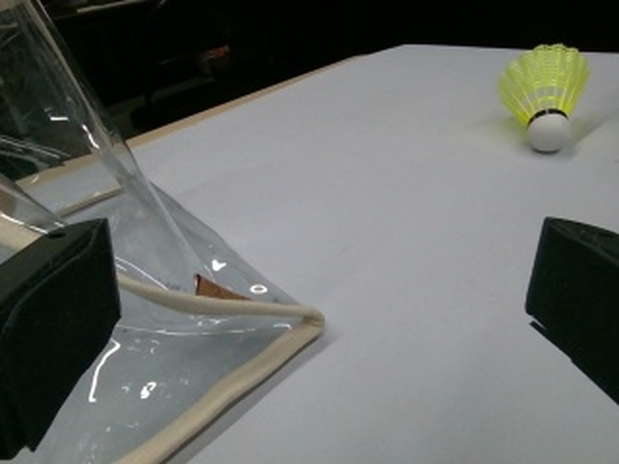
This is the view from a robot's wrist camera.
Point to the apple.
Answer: This image doesn't seem to have an apple in it.
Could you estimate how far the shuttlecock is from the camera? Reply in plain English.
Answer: About 31.7 centimetres from the camera.
